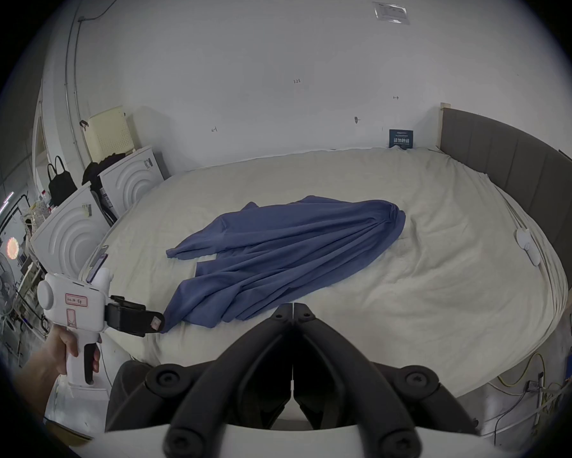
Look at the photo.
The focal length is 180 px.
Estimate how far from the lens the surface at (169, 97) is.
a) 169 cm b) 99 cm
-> b)
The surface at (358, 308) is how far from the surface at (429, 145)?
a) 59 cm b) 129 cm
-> b)
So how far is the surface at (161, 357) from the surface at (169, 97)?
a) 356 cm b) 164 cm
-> b)
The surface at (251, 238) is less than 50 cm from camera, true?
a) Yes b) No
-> a)
